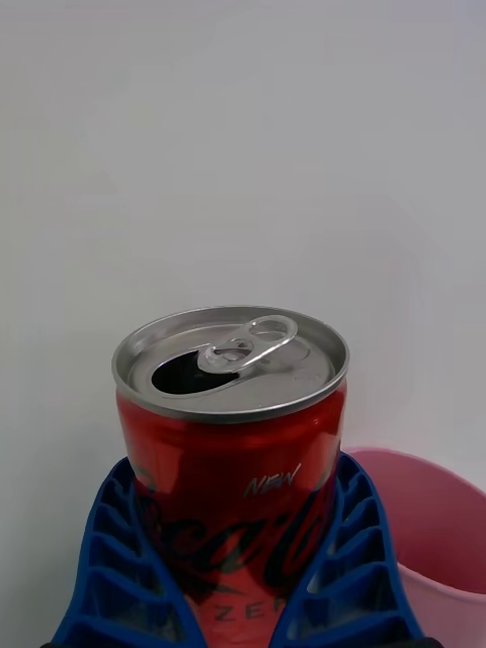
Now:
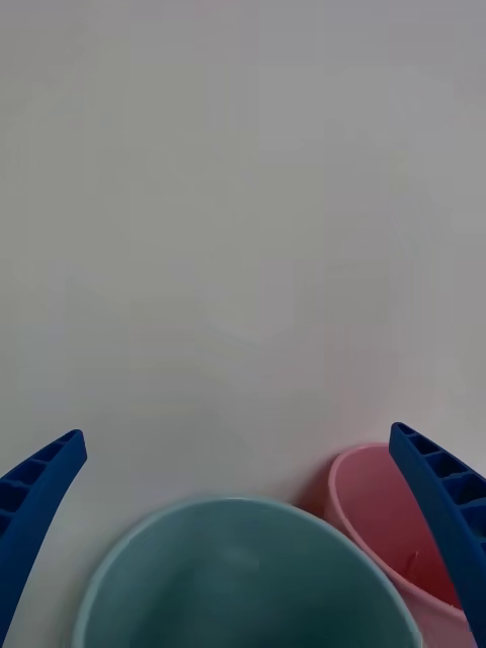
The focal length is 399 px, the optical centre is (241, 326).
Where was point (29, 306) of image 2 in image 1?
[82, 322]
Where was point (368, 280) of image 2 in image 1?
[359, 303]
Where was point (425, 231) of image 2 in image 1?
[410, 260]
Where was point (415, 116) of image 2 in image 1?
[399, 165]
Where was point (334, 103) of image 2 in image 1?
[329, 157]
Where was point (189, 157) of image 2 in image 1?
[211, 203]
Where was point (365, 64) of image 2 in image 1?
[355, 125]
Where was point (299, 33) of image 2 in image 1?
[300, 105]
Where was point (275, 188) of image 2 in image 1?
[280, 227]
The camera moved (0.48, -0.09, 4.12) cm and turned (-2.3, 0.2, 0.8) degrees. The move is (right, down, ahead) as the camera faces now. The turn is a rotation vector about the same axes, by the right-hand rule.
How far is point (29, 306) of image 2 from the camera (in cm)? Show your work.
Match in image 1: (82, 322)
Lens distortion: small
Without the rotation = (82, 322) rotated by (2.3, -0.2, -0.8) degrees = (80, 308)
Parallax in x = 80 − 29 = 51 px
Pixels from centre = 80 − 241 = -161 px
Depth = (focal length × move right − pixels from centre × move ahead) / parallax = (399 × 0.48 − (-161) × 4.12) / 51 = (191.52 − (-663.32)) / 51 = 854.84 / 51 = 16.8 cm
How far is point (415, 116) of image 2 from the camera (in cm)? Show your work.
Match in image 1: (399, 165)
Lens distortion: small
Without the rotation = (399, 165) rotated by (2.3, -0.2, -0.8) degrees = (398, 144)
Parallax in y = 144 − 116 = 28 px
Pixels from centre = 144 − 326 = -182 px
Depth = (focal length × move down − pixels from centre × move ahead) / parallax = (399 × (-0.09) − (-182) × 4.12) / 28 = (-35.91 − (-749.84)) / 28 = 713.93 / 28 = 25.5 cm
